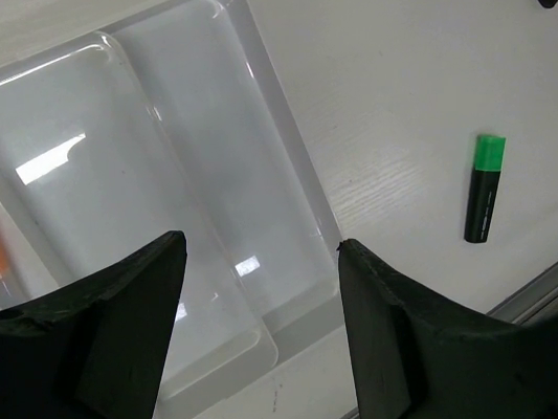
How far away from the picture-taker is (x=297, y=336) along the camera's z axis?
0.339 metres

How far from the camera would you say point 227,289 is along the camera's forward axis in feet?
1.076

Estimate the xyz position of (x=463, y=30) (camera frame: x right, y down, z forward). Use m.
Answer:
(0.164, -0.159, 0.359)

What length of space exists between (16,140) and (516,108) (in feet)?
1.408

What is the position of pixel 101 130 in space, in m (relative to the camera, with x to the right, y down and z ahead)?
(-0.118, -0.053, 0.271)

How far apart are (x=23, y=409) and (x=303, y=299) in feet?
0.999

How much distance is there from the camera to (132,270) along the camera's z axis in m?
0.106

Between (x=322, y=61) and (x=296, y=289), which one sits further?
(x=296, y=289)

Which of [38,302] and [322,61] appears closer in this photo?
[38,302]

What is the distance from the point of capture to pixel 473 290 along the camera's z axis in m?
0.433

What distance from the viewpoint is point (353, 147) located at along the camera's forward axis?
345 millimetres

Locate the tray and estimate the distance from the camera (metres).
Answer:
[287, 154], 0.323 metres

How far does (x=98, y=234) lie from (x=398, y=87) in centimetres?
26.5

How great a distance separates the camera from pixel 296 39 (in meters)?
0.308

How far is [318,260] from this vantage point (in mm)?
354

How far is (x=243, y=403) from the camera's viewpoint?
0.361 m

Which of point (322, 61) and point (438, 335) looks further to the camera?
point (322, 61)

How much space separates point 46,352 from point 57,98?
240mm
